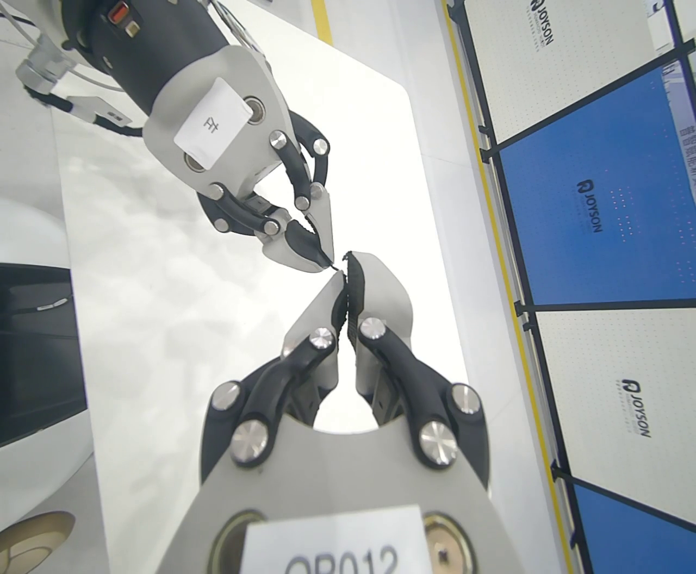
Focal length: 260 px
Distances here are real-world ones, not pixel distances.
dist point (538,224) to point (543,519) - 217.3 cm
point (388,172) z-depth - 49.4 cm
farther from camera (point (543,519) vs point (129,486)) - point (543,519)
distance between point (522,260) and point (312,348) - 240.5 cm
direct distance point (388,172)–point (129,486) - 55.9 cm
depth at point (158,282) - 25.2 cm
point (312,348) distance from viewpoint - 8.3 cm
